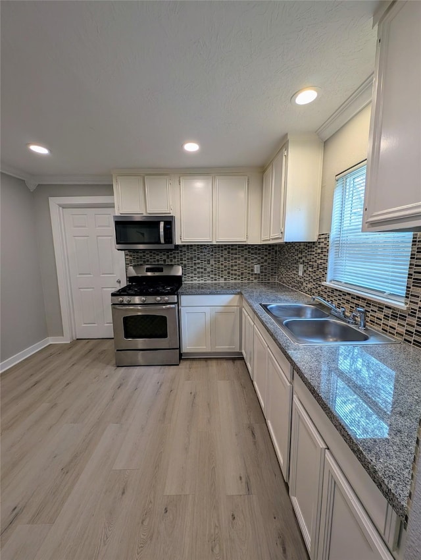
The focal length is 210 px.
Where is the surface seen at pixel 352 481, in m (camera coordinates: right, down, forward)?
(0.41, 0.59, 0.62)

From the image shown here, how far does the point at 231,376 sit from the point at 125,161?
270 cm

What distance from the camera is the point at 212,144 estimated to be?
206cm

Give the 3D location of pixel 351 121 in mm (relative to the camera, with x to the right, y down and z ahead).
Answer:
(1019, -1143, 1540)

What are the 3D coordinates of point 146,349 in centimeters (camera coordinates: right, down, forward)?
(-78, 84, 258)

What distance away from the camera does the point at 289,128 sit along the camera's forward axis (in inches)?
70.7

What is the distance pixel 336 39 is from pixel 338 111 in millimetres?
606

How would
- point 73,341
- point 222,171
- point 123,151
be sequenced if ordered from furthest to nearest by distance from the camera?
point 73,341 → point 222,171 → point 123,151

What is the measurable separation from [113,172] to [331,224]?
2.57 meters

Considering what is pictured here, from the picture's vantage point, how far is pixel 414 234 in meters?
1.10

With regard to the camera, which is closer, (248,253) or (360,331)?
(360,331)

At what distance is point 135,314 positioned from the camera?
8.27ft

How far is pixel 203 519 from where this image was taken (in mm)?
1131

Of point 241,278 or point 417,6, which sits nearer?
point 417,6

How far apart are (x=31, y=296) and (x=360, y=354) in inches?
150

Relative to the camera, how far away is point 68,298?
3.28 metres

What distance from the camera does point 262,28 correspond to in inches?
37.8

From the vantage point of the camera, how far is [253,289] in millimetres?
2611

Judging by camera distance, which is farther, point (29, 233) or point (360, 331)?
point (29, 233)

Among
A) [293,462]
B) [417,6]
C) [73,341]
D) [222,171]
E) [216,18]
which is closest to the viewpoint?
[417,6]

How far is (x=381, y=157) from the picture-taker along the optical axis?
913mm

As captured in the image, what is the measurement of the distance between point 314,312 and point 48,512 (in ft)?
6.97

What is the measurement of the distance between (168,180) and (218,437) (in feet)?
9.01
